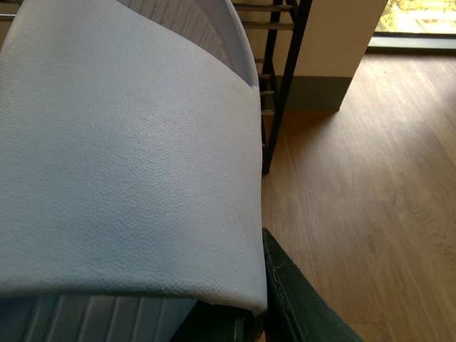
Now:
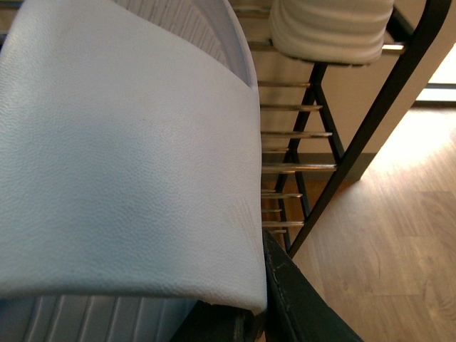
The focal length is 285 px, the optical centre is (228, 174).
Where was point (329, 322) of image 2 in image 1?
on the gripper
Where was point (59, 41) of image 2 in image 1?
moved
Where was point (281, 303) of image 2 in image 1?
on the gripper
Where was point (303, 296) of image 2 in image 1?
on the gripper
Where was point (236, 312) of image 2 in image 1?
on the gripper
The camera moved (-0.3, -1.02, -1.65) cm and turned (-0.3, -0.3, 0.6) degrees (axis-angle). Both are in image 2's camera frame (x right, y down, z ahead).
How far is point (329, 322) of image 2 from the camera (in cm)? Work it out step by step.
Match in image 1: it moves with the camera, so can't triangulate
Depth ≈ 6.0 cm
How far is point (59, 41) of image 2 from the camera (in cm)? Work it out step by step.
Match in image 1: it moved, so can't triangulate
Depth ≈ 6.5 cm
